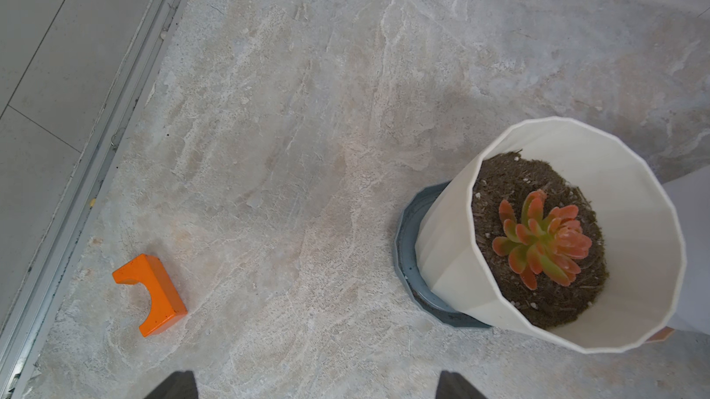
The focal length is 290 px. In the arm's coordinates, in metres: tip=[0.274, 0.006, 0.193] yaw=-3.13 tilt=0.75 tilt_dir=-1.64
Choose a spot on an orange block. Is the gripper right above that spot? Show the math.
Orange block: at (143, 271)
Going straight down, the gripper lands at: (303, 331)
Error right in the image: about -0.139 m
Error up in the image: about 0.050 m
Image right, in the arm's axes = (cos(yaw), sin(yaw)) = (cos(-3.13), sin(-3.13)) = (-1.000, -0.012)
Image up, in the arm's axes = (-sin(yaw), cos(yaw)) = (0.012, -1.000)
Move = error right * image right + error up * image up = -0.139 * (-1.000, -0.012) + 0.050 * (0.012, -1.000) = (0.140, -0.048) m
New position = tip + move = (0.274, 0.006) + (0.140, -0.048) = (0.414, -0.042) m
Length of the move = sqrt(0.140^2 + (-0.048)^2) = 0.148 m
Lined up (within 0.02 m)? 0.148 >= 0.02, so no
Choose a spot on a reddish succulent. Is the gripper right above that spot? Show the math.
Reddish succulent: at (541, 245)
Going straight down, the gripper lands at: (303, 331)
Error right in the image: about 0.163 m
Error up in the image: about 0.059 m
Image right, in the arm's axes = (cos(yaw), sin(yaw)) = (cos(-3.13), sin(-3.13)) = (-1.000, -0.012)
Image up, in the arm's axes = (-sin(yaw), cos(yaw)) = (0.012, -1.000)
Move = error right * image right + error up * image up = 0.163 * (-1.000, -0.012) + 0.059 * (0.012, -1.000) = (-0.162, -0.061) m
New position = tip + move = (0.274, 0.006) + (-0.162, -0.061) = (0.112, -0.055) m
Length of the move = sqrt((-0.162)^2 + (-0.061)^2) = 0.173 m
Lined up (within 0.02 m)? 0.173 >= 0.02, so no
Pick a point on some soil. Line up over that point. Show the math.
Soil: at (552, 305)
Going straight down, the gripper lands at: (303, 331)
Error right in the image: about 0.177 m
Error up in the image: about 0.021 m
Image right, in the arm's axes = (cos(yaw), sin(yaw)) = (cos(-3.13), sin(-3.13)) = (-1.000, -0.012)
Image up, in the arm's axes = (-sin(yaw), cos(yaw)) = (0.012, -1.000)
Move = error right * image right + error up * image up = 0.177 * (-1.000, -0.012) + 0.021 * (0.012, -1.000) = (-0.177, -0.023) m
New position = tip + move = (0.274, 0.006) + (-0.177, -0.023) = (0.097, -0.017) m
Length of the move = sqrt((-0.177)^2 + (-0.023)^2) = 0.178 m
Already lined up (within 0.02 m)? 0.178 >= 0.02, so no
